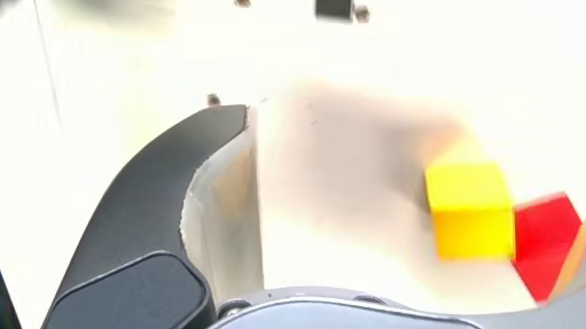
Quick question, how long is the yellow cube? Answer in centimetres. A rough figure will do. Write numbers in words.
Six centimetres
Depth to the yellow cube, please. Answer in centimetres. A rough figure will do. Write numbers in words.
Twenty-four centimetres
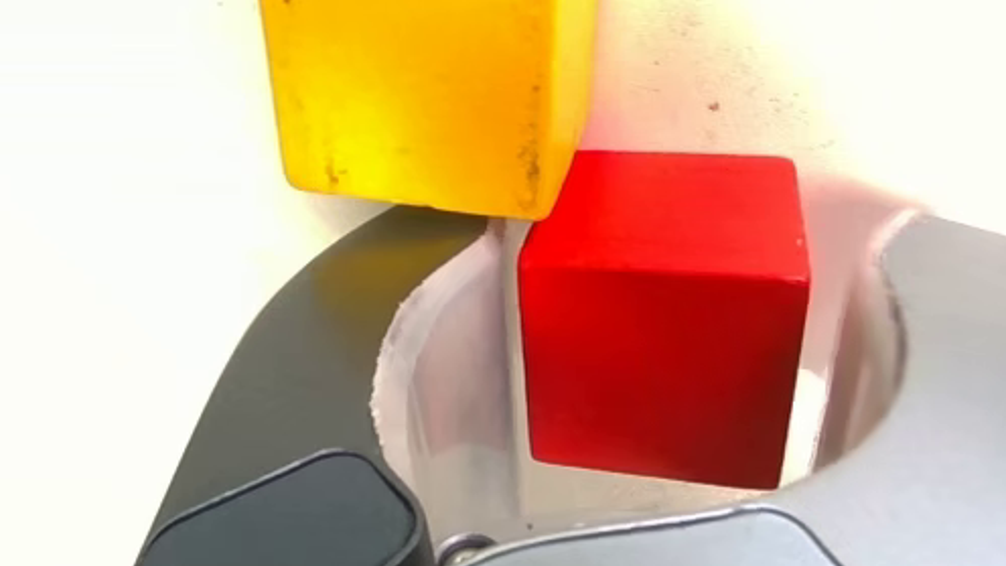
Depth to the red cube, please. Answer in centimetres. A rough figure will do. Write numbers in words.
Eleven centimetres
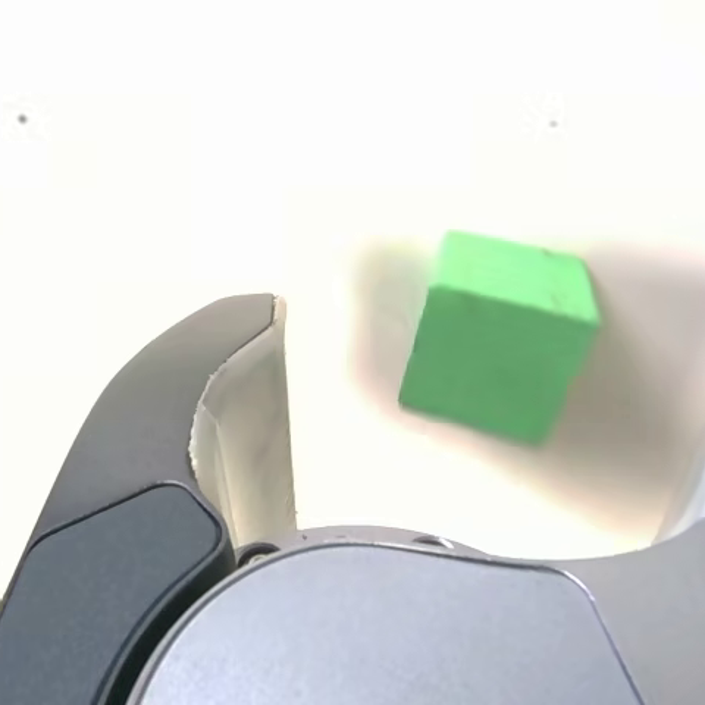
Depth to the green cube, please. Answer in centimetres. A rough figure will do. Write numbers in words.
Fourteen centimetres
